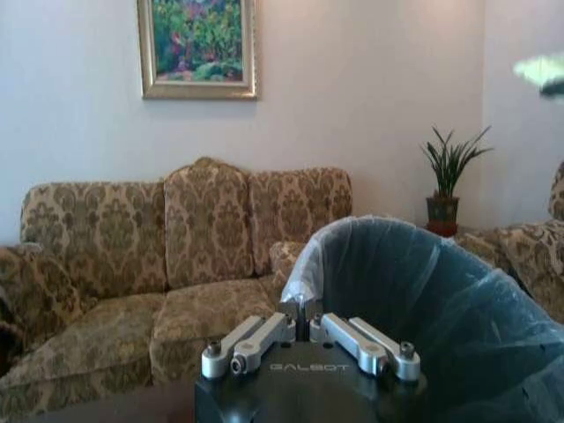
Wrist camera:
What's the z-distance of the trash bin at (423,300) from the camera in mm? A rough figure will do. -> 299 mm
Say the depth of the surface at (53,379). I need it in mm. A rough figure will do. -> 1062 mm
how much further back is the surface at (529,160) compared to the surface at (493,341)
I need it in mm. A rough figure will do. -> 2285 mm
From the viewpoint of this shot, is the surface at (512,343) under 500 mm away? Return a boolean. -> true
